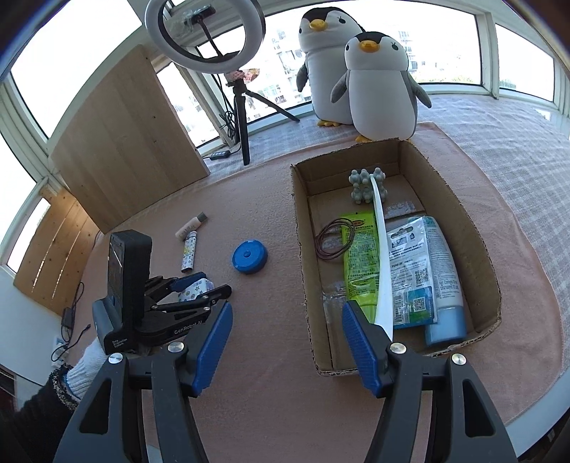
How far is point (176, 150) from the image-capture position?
45.3 cm

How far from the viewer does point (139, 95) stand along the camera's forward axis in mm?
335

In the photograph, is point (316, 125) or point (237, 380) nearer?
point (237, 380)

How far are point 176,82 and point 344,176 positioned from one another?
51.7 centimetres

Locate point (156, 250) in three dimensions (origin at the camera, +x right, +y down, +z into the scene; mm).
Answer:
(-282, 7, 419)

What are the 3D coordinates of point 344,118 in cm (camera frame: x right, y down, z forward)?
(12.6, -28.0, 40.7)

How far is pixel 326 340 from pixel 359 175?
196 mm

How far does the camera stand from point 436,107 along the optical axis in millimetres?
376

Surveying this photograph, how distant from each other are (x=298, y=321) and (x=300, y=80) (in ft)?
1.655

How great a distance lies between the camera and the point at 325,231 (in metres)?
0.277

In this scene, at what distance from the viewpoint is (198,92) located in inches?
16.15

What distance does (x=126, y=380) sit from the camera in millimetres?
50

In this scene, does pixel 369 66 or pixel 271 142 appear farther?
pixel 271 142

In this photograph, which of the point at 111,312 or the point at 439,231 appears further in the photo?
the point at 439,231

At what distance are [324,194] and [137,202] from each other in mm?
568

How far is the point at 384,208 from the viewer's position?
26.5cm

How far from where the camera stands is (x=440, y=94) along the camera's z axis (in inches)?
16.01

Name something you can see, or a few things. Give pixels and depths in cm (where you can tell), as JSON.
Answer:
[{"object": "cardboard box", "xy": [477, 242]}, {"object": "blue tube", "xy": [445, 285], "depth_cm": 16.1}, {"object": "white long-handled massager", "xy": [379, 228], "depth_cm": 18.8}, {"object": "packet", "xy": [409, 264], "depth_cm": 18.9}, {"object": "green tube", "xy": [356, 256], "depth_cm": 23.0}, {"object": "tissue pack", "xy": [196, 289]}]
